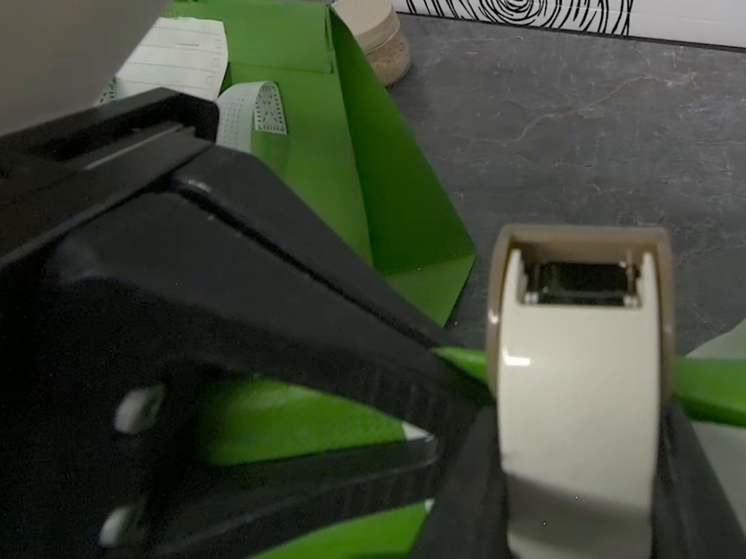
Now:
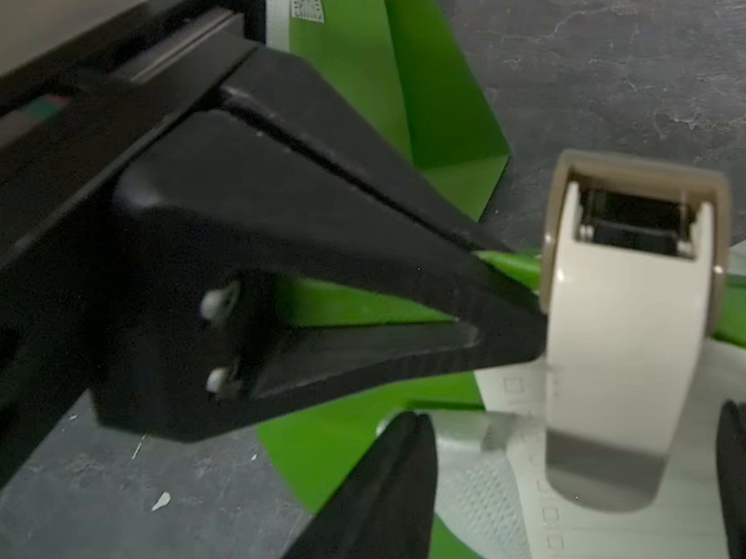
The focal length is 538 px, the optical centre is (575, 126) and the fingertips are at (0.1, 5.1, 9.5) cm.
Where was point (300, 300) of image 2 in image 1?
[226, 429]
